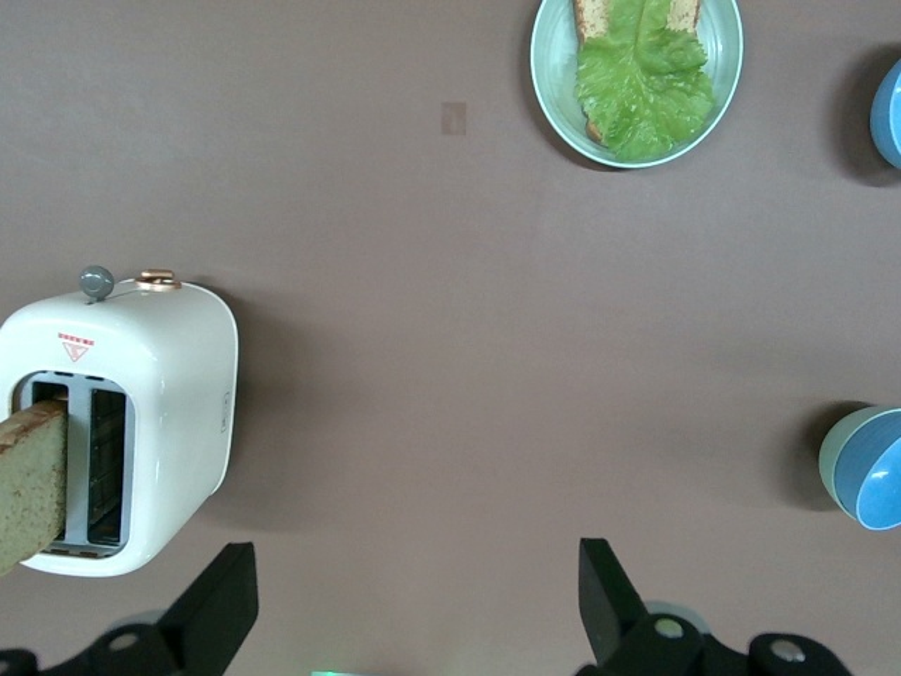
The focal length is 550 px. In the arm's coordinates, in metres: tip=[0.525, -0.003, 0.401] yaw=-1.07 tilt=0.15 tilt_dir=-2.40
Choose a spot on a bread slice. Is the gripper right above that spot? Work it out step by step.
Bread slice: pixel (33, 479)
Spot straight below the gripper: (430, 313)
Gap right in the image ≈ -0.287 m
Gap up in the image ≈ -0.080 m
Image right, in the arm's axes = (cos(yaw), sin(yaw)) = (cos(-1.07), sin(-1.07)) = (0.480, -0.877)
Image up, in the arm's axes = (-sin(yaw), cos(yaw)) = (0.877, 0.480)
Move = gap right × image right + gap up × image up = -0.287 × (0.480, -0.877) + (-0.080) × (0.877, 0.480) = (-0.208, 0.213) m
New position = tip + move = (0.525, -0.003) + (-0.208, 0.213) = (0.317, 0.210) m
Distance to move = √((-0.208)² + 0.213²) = 0.298 m
Lined up (within 0.02 m)? 0.298 ≥ 0.02, so no
